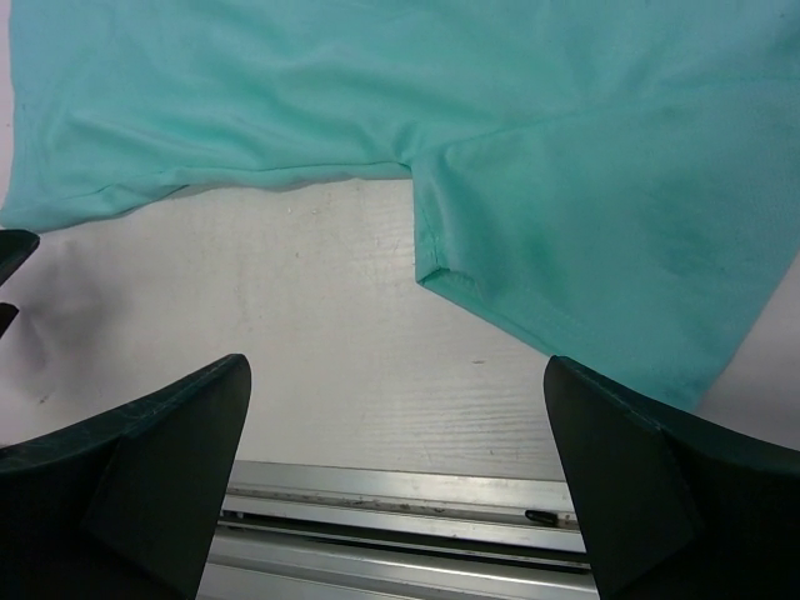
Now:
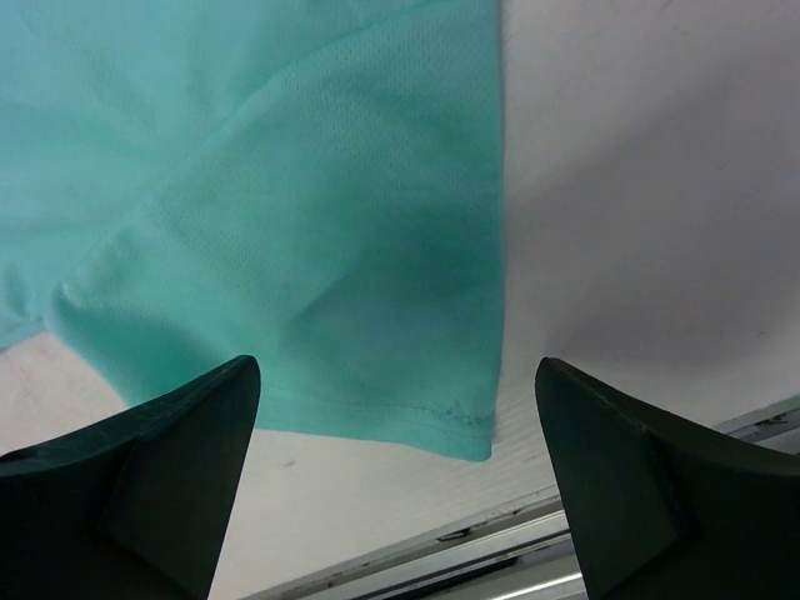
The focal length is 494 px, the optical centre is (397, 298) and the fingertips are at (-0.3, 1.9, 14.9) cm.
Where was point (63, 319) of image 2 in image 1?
[432, 168]
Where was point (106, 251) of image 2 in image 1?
[495, 142]
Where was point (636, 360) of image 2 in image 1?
out of view
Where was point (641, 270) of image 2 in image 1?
out of view
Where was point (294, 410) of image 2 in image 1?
[536, 316]
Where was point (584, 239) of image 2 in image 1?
out of view
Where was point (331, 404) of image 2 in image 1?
[582, 327]
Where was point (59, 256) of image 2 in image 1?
[456, 130]
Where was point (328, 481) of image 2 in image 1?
[497, 393]
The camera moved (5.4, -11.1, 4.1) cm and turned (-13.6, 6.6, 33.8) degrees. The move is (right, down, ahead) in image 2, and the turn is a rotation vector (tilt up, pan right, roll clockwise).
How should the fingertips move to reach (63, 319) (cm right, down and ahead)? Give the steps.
Same point in image 1: (432, 168)
Lens distortion: small
Without the rotation = (432, 168) rotated by (13.6, -6.6, -33.8) degrees = (256, 57)
Disparity in y = 57 − 319 = -262 px
Pixels from centre = 57 − 298 = -241 px
Depth = (focal length × move down − pixels from centre × move ahead) ÷ disparity = (494 × (-11.1) − (-241) × 4.1) ÷ (-262) = (-5483.4 − (-988.1)) ÷ (-262) = -4495.3 ÷ (-262) = 17.2 cm
Right of the camera = (x − centre x) × depth ÷ focal length = (63 − 397) × 17.2 ÷ 494 = -11.6 cm
Down from the camera = (y − centre y) × depth ÷ focal length = (319 − 298) × 17.2 ÷ 494 = 0.7 cm
Offset = (right, down, depth) − fingertips = (-11.6, 0.7, 17.2) − (-0.3, 1.9, 14.9) = (-11.3, -1.2, 2.3) cm
If I closed now, would that point be between the fingertips? no
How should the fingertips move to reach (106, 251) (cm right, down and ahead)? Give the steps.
Same point in image 1: (495, 142)
Lens distortion: small
Without the rotation = (495, 142) rotated by (13.6, -6.6, -33.8) degrees = (297, -8)
Disparity in y = -8 − 251 = -259 px
Pixels from centre = -8 − 298 = -306 px
Depth = (focal length × move down − pixels from centre × move ahead) ÷ disparity = (494 × (-11.1) − (-306) × 4.1) ÷ (-259) = (-5483.4 − (-1254.6)) ÷ (-259) = -4228.8 ÷ (-259) = 16.3 cm
Right of the camera = (x − centre x) × depth ÷ focal length = (106 − 397) × 16.3 ÷ 494 = -9.6 cm
Down from the camera = (y − centre y) × depth ÷ focal length = (251 − 298) × 16.3 ÷ 494 = -1.6 cm
Offset = (right, down, depth) − fingertips = (-9.6, -1.6, 16.3) − (-0.3, 1.9, 14.9) = (-9.3, -3.5, 1.4) cm
If I closed now, would that point be between the fingertips? no
